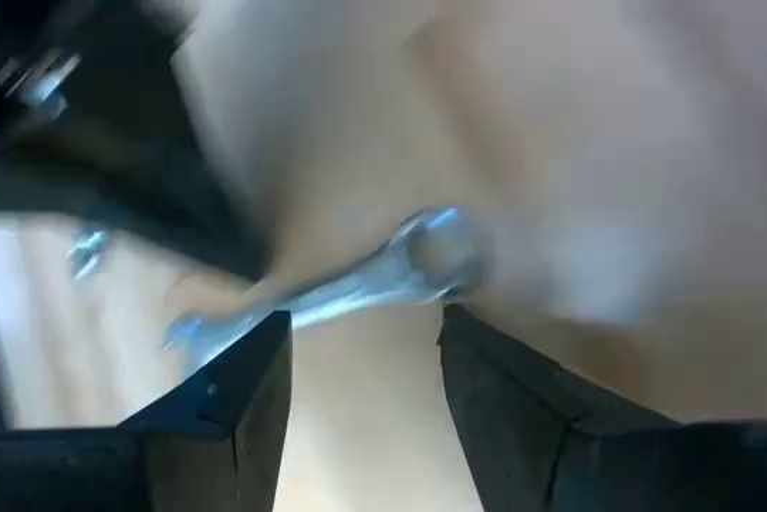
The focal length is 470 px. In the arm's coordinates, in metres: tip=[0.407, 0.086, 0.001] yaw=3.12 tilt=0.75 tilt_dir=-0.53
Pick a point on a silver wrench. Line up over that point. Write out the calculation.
Silver wrench: pixel (423, 268)
Going straight down, the gripper lands at: (408, 326)
Offset right in the image ~ 0.004 m
Offset up in the image ~ 0.014 m
Image right, in the arm's axes = (cos(yaw), sin(yaw)) = (cos(3.12), sin(3.12)) = (-1.000, 0.022)
Image up, in the arm's axes = (-sin(yaw), cos(yaw)) = (-0.022, -1.000)
Move = offset right * image right + offset up * image up = 0.004 * (-1.000, 0.022) + 0.014 * (-0.022, -1.000) = (-0.004, -0.014) m
Goal = tip + move = (0.407, 0.086) + (-0.004, -0.014) = (0.403, 0.072) m
Length of the move = sqrt((-0.004)**2 + (-0.014)**2) = 0.015 m
Lined up already (within 0.02 m)? 0.015 < 0.02, so yes
